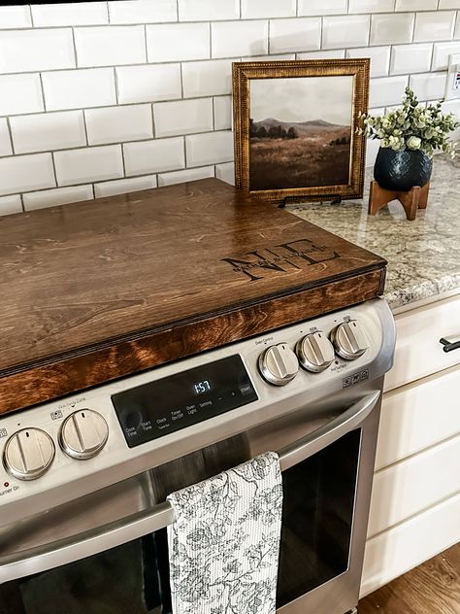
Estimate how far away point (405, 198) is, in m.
1.374
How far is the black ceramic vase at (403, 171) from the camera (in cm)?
135.2
